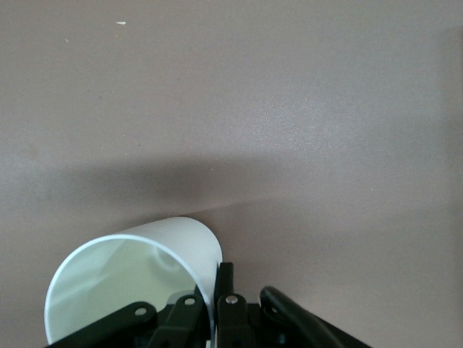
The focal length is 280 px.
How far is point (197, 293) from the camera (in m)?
0.125
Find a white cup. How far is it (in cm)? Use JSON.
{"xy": [148, 262], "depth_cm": 19.8}
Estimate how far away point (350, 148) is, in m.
0.189
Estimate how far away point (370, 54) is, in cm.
18.4
